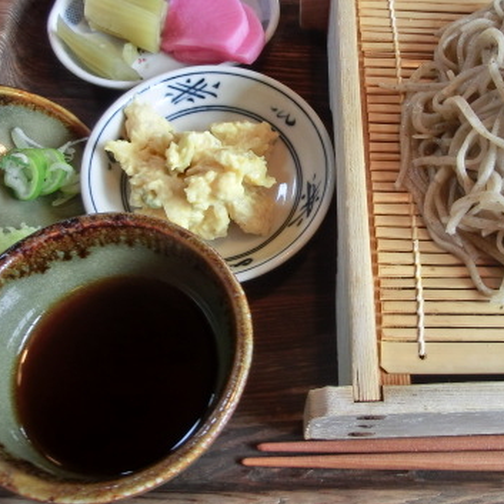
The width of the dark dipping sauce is 70 millimeters.
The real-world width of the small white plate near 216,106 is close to 98 millimeters.
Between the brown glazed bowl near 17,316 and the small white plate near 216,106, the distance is 129 millimeters.
